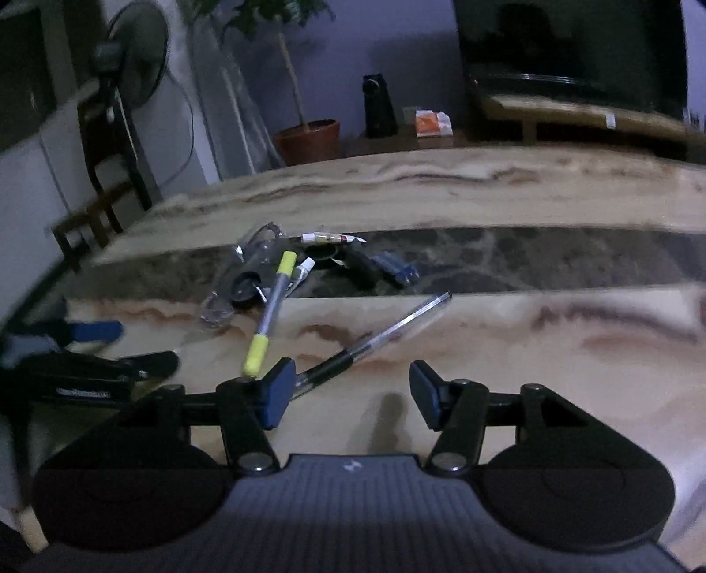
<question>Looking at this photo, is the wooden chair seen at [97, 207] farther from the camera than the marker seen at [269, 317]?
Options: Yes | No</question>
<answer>Yes</answer>
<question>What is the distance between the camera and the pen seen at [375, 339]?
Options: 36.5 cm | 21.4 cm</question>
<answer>21.4 cm</answer>
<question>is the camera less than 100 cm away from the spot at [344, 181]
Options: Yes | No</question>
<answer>Yes</answer>
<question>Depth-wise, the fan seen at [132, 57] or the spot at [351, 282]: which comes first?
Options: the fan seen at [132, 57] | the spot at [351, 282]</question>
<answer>the spot at [351, 282]</answer>
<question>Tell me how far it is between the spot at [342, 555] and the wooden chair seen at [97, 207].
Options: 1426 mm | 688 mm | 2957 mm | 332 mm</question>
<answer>1426 mm</answer>
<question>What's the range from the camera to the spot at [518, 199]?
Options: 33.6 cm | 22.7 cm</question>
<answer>33.6 cm</answer>
